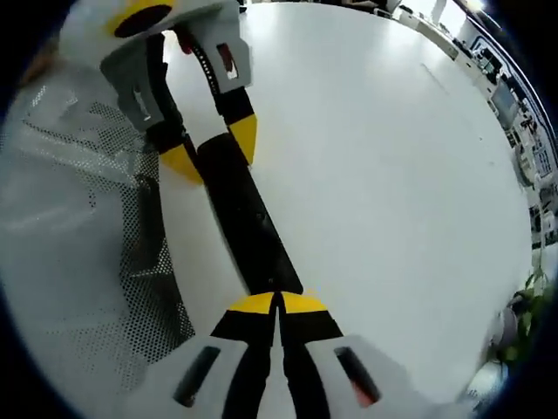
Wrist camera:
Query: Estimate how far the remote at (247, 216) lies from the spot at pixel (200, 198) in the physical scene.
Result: Around 5.2cm.
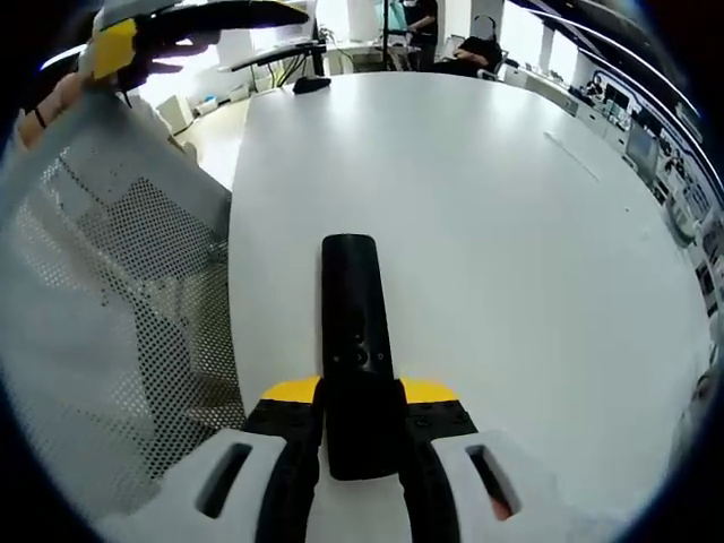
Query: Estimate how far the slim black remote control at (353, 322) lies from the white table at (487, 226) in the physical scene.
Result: Around 14.3cm.
